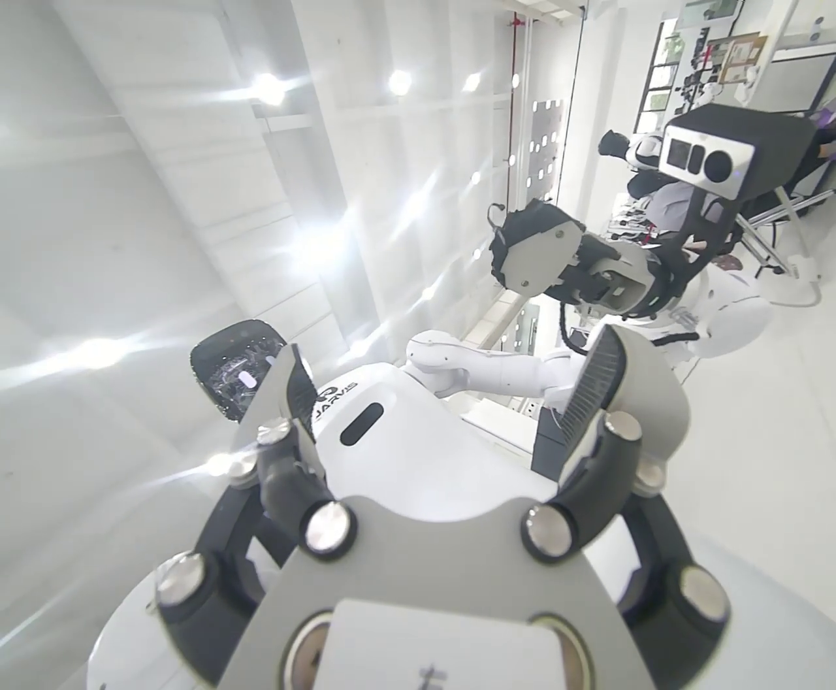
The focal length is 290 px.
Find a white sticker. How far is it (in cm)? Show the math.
Position in the image: (379, 645)
Endpoints: (325, 644), (559, 644)
Apparent size = 559 − 325 = 234 px
True size ≈ 3.6 cm
Distance from the camera = focal length × true size / apparent size = 290 × 3.6 / 234 = 4.5 cm
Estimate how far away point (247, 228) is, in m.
3.67
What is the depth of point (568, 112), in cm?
581.8
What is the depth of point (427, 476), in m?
0.34
